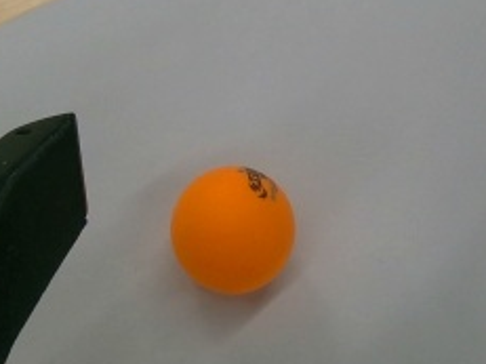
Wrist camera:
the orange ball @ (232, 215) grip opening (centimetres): 3.9
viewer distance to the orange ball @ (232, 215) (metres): 0.136
